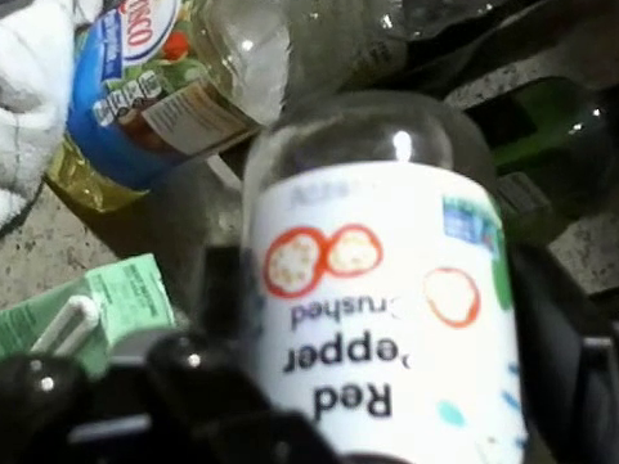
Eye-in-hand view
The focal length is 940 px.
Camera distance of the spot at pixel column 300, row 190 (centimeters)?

15.8 centimeters

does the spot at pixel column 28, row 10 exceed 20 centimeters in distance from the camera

yes

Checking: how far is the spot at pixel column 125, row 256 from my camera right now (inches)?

20.1 inches

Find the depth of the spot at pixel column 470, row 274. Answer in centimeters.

15.2 centimeters

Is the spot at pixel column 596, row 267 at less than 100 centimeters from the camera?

yes

